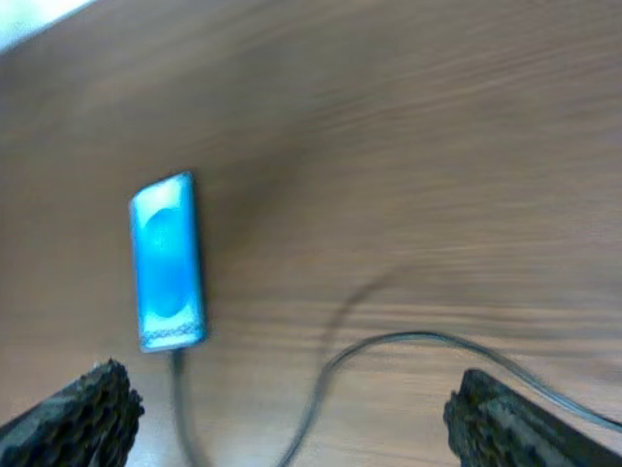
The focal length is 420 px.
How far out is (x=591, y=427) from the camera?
9.62 inches

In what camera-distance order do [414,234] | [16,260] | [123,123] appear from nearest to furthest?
[414,234], [123,123], [16,260]

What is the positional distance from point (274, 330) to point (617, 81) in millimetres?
289

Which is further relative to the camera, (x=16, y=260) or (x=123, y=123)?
(x=16, y=260)

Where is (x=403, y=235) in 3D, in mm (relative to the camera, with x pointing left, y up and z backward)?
(-66, -1, -306)

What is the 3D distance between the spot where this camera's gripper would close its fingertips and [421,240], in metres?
0.22

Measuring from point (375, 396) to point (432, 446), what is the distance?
0.156 feet

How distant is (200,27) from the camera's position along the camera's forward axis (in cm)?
42.5

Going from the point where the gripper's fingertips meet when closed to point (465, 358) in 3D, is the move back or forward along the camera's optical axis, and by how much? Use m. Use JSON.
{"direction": "forward", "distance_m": 0.183}

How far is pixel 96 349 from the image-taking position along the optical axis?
0.43 m

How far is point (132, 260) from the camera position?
424mm

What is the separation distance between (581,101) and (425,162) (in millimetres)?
101

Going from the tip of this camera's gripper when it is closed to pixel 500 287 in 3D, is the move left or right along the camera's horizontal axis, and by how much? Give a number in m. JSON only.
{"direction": "right", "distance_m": 0.125}

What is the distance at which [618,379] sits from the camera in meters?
0.24

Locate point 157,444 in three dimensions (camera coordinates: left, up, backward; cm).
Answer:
(14.1, -19.3, -37.9)

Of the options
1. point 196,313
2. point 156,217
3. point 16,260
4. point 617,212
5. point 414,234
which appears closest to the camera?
point 617,212

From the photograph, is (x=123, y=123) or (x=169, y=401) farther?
(x=123, y=123)

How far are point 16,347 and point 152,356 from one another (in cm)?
22.8

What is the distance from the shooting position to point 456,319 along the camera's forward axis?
28.3cm

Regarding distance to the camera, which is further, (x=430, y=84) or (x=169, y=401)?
(x=169, y=401)

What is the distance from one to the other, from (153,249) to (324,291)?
18.1cm

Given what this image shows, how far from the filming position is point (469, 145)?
0.29 m

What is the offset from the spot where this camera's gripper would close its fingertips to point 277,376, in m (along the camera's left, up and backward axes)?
(0.023, -0.080, -0.240)

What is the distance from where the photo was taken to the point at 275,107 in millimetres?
370

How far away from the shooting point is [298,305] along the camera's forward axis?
33.5 centimetres

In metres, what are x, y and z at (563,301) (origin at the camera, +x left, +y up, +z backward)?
(-0.152, -0.041, -0.258)

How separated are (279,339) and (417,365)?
11.0cm
